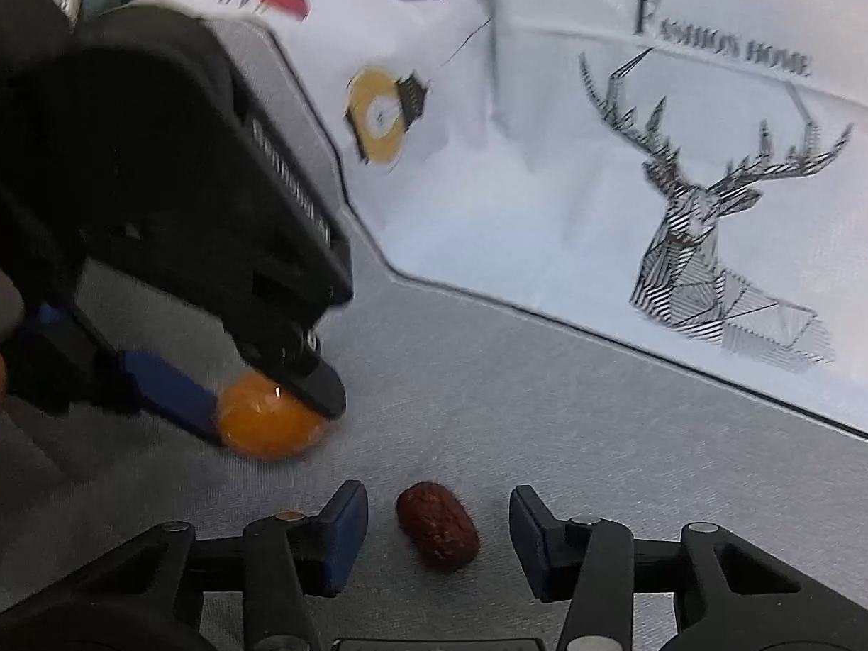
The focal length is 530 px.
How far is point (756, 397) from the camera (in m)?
0.229
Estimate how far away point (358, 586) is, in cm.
17.1
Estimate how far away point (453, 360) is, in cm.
25.5
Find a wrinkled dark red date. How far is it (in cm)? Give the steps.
Pixel: (437, 524)
Edges: (410, 487), (465, 563)
Span in pixels = √((465 − 410)² + (563 − 487)²) = 94 px
Physical span ≈ 3.2 cm
Distance from the camera = focal length × physical span ÷ span in pixels = 530 × 3.2 ÷ 94 = 18.0 cm
